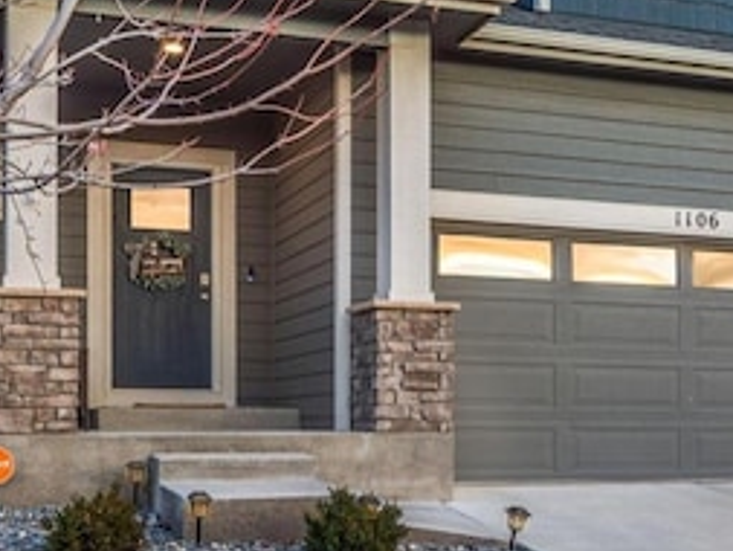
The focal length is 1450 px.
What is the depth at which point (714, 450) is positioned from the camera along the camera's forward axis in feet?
34.6

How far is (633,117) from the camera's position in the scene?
10.4m

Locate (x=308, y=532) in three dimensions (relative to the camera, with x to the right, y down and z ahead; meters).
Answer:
(-0.28, 1.24, 7.22)

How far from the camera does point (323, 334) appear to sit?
9.77 m

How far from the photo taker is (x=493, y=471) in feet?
32.5

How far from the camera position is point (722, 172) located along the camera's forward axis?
10650mm

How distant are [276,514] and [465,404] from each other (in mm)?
2679

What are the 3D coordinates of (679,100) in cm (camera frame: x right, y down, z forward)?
(231, -129, 1054)

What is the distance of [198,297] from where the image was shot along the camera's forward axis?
35.2ft

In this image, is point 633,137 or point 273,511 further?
point 633,137

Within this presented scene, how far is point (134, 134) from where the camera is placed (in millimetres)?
10309

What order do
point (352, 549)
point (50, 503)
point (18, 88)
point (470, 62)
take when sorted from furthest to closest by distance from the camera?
1. point (470, 62)
2. point (50, 503)
3. point (352, 549)
4. point (18, 88)

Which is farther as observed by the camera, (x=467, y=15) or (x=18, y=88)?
(x=467, y=15)

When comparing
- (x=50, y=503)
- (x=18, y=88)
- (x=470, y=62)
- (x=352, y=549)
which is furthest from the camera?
(x=470, y=62)

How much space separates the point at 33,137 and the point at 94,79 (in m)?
6.25

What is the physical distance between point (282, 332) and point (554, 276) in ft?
6.71

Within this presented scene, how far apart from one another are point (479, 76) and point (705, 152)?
191 cm

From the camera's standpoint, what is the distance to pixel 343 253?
945cm

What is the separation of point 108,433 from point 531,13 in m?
4.30

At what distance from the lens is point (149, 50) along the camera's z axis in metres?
9.44

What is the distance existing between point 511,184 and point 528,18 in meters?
1.22

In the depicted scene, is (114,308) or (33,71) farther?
(114,308)

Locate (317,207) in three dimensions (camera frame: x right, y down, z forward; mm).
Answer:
(-335, -468, 9889)
